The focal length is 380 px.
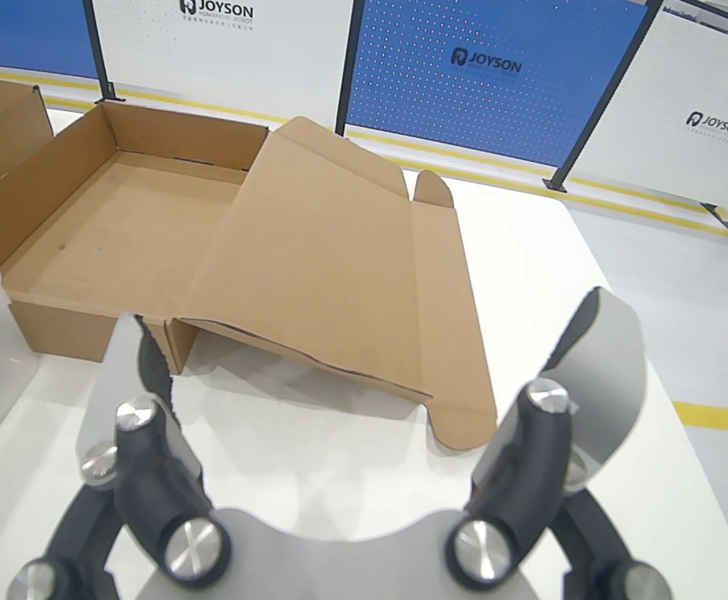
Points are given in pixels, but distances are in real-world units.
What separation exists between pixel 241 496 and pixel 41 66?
3094 mm

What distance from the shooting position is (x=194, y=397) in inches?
11.27

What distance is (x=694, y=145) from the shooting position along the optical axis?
2278 mm

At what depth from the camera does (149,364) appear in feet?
0.32

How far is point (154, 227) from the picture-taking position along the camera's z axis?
399mm

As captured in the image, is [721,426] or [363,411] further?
[721,426]

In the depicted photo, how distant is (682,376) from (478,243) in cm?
155.3

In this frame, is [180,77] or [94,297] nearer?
[94,297]

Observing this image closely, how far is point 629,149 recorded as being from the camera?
7.680 ft

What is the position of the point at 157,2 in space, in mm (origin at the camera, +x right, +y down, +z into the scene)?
(-1109, -1607, 1887)

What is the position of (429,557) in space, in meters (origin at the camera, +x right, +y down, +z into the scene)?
(0.010, 0.040, 0.058)

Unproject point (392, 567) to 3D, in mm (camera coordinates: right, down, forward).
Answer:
(4, 40, 57)

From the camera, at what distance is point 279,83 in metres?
2.20

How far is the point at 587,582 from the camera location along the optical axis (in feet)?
0.23

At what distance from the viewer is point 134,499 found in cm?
6.7

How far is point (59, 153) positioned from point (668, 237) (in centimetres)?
287.4

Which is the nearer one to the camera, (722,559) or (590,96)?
(722,559)

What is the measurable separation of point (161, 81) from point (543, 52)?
2.21 meters

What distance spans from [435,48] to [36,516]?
2435 mm

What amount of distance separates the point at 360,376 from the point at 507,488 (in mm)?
196

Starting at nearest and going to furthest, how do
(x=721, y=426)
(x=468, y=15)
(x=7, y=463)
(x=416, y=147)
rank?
(x=7, y=463)
(x=721, y=426)
(x=468, y=15)
(x=416, y=147)

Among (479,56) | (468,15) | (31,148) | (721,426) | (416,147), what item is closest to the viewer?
(31,148)

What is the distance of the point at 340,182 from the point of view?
1.500ft
